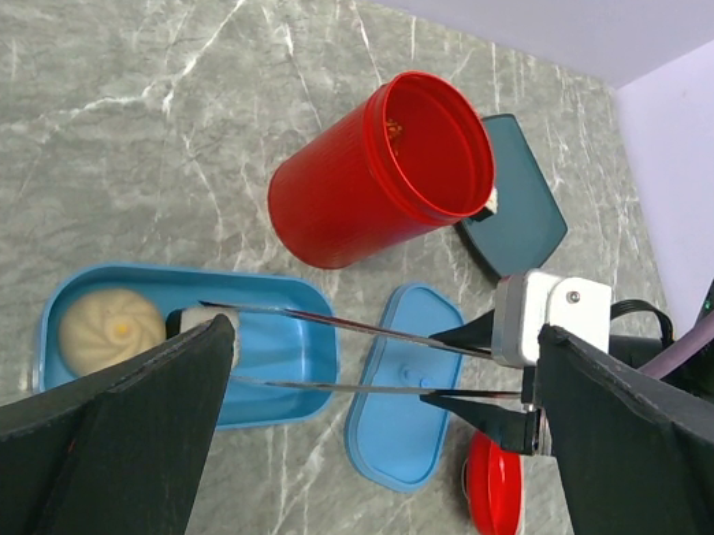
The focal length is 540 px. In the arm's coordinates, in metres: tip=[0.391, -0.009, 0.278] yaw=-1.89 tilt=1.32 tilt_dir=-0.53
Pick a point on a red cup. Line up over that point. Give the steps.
Red cup: pixel (344, 192)
Spot straight below the gripper: (134, 409)
Gap right in the picture ≈ 0.084 m
Gap up in the picture ≈ 0.145 m
Picture right, in the arm's axes = (cos(yaw), sin(yaw)) = (cos(-1.89), sin(-1.89)) = (-0.314, -0.949)
Picture up, in the arm's axes = (-sin(yaw), cos(yaw)) = (0.949, -0.314)
Move = gap right × picture right + gap up × picture up = 0.084 × (-0.314, -0.949) + 0.145 × (0.949, -0.314) = (0.111, -0.125) m
Goal = tip + move = (0.391, -0.009) + (0.111, -0.125) = (0.502, -0.134) m
Length of the move = √(0.111² + (-0.125)²) = 0.167 m
Lined up already (within 0.02 m)? 0.167 ≥ 0.02, so no
